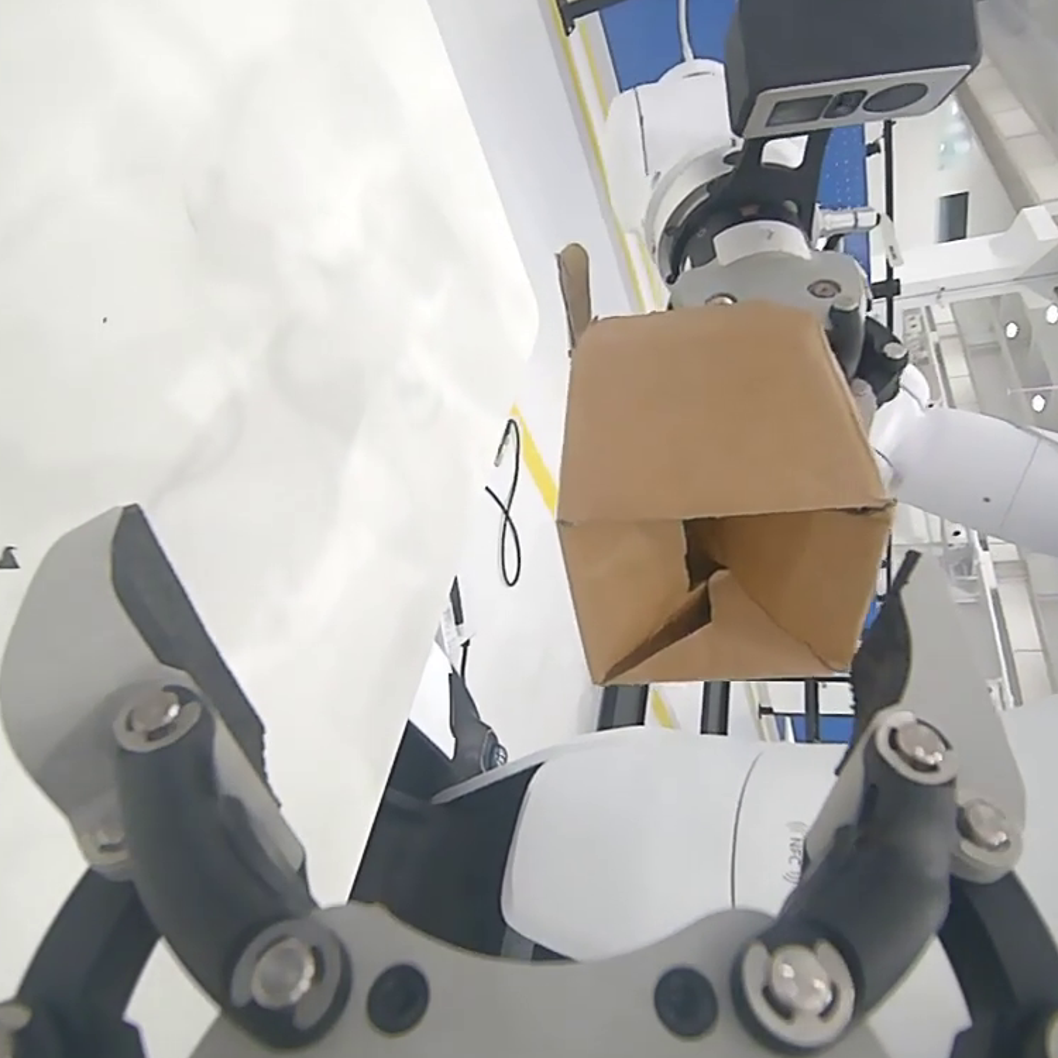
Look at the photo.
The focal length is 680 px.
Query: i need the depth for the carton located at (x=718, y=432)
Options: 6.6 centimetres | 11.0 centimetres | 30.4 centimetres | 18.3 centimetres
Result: 18.3 centimetres
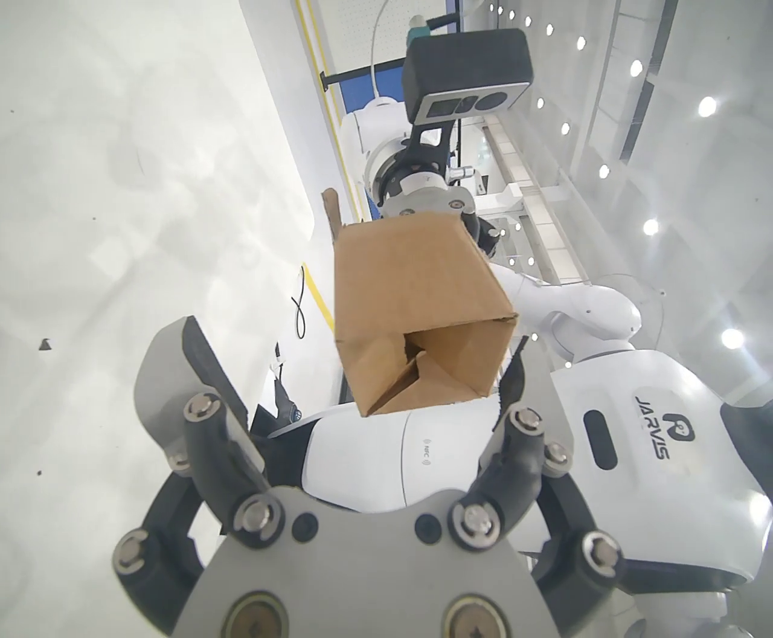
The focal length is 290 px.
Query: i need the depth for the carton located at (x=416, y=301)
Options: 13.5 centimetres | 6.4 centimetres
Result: 13.5 centimetres
